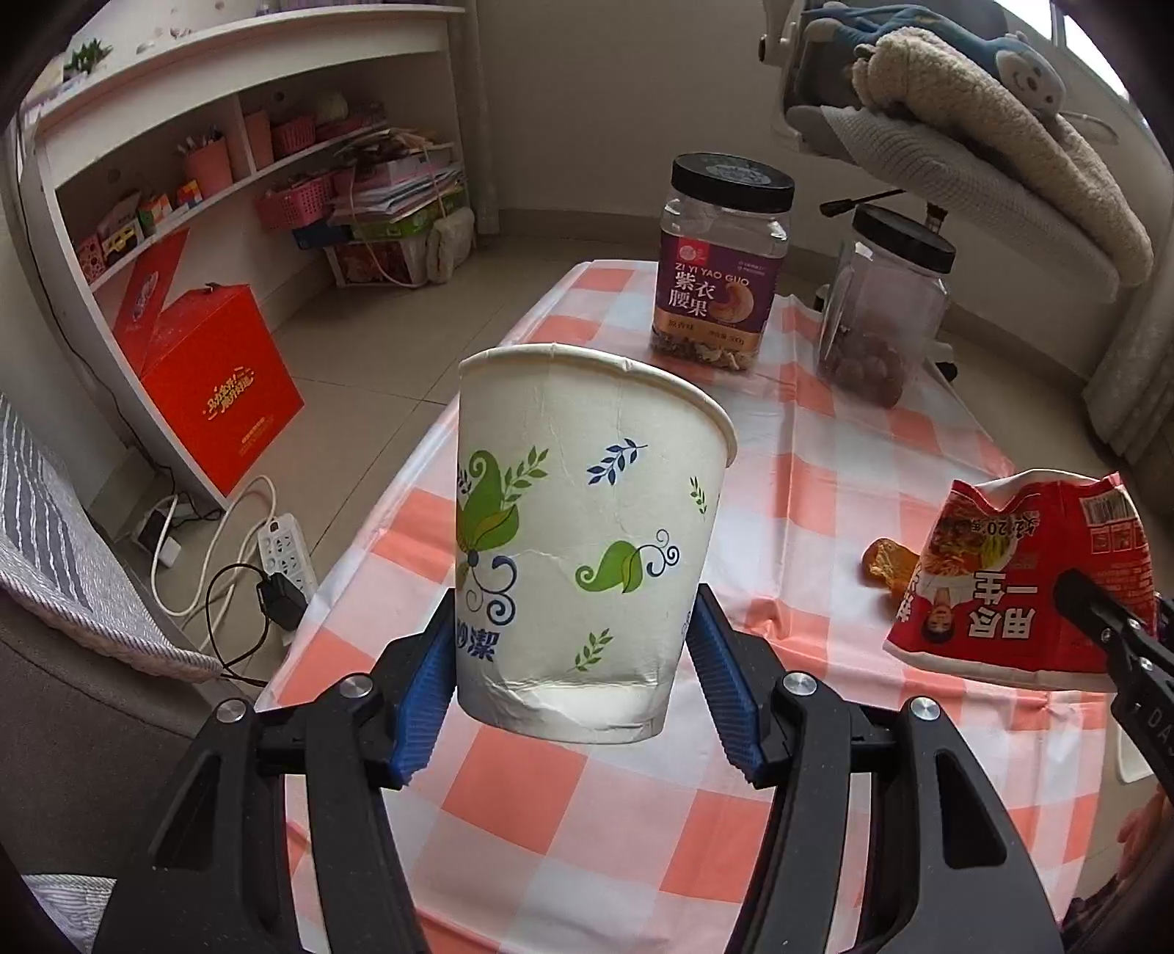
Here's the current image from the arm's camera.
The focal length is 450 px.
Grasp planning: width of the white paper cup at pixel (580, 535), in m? 0.056m
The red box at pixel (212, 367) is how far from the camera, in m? 0.542m
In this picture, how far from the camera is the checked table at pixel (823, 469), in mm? 291mm
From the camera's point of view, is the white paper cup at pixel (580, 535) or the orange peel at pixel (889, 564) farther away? The orange peel
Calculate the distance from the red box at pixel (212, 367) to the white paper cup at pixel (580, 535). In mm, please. 780mm
